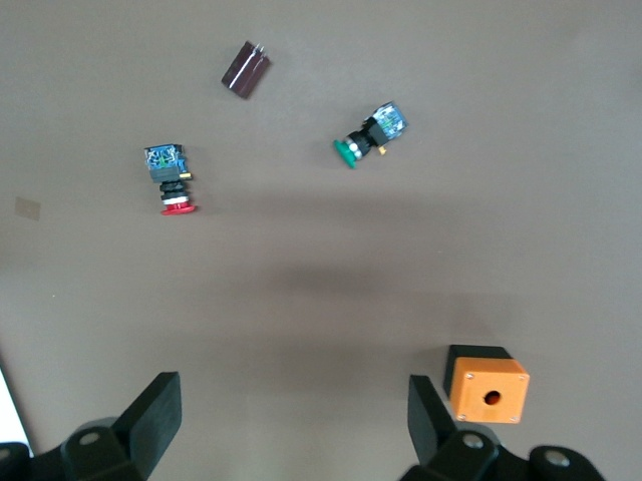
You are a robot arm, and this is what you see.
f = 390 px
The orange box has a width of 8.8 cm.
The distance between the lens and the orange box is 46.4 cm.
